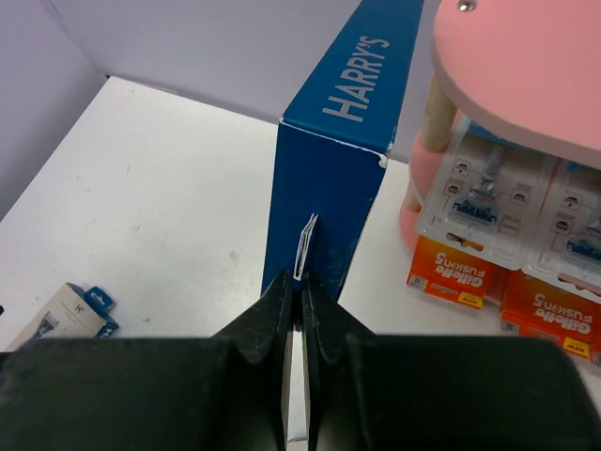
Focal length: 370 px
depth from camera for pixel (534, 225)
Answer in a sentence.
It's about 35.0 centimeters away.

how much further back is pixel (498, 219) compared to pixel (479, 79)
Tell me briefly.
Looks like 12.7 centimeters.

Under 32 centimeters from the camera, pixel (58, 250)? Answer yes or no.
No.

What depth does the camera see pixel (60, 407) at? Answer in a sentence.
Pixel (60, 407) sits about 3.0 centimeters away.

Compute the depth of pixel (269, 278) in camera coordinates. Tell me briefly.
14.3 centimeters.

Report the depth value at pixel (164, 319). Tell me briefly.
58.6 centimeters.

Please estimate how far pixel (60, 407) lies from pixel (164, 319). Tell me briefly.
About 60.5 centimeters.

